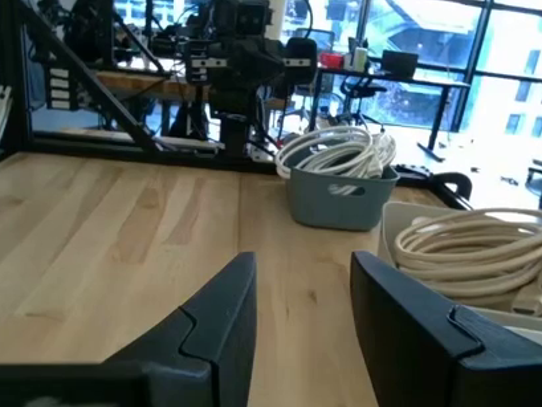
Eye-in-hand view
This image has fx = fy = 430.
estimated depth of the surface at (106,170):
26.6 in
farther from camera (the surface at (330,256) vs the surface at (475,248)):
the surface at (330,256)
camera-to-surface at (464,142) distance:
168.8 in
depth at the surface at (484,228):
16.7 in
